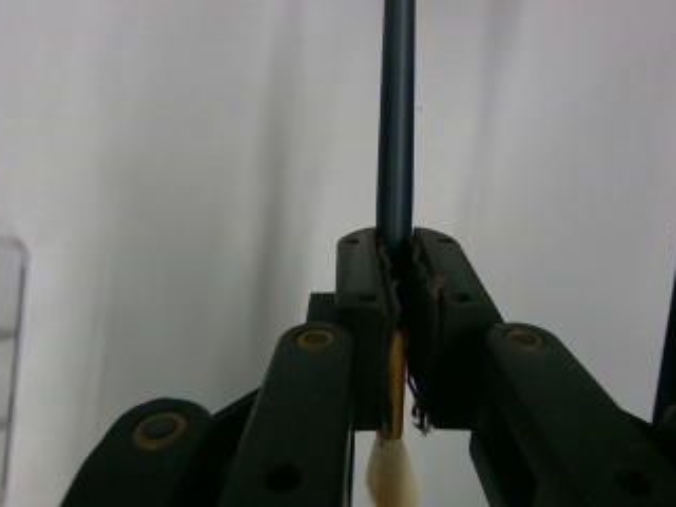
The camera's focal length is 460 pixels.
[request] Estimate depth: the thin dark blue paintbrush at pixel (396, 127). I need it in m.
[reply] I'd estimate 0.095 metres.
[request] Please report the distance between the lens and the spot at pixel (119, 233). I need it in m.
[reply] It's roughly 0.209 metres from the lens.
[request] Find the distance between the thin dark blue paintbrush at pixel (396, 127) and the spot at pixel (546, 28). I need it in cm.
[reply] Estimated: 15.4 centimetres.
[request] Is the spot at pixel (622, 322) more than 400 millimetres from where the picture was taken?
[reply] no
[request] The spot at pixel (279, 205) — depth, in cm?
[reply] Looks like 20.7 centimetres.
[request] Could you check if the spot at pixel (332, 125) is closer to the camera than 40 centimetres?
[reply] yes
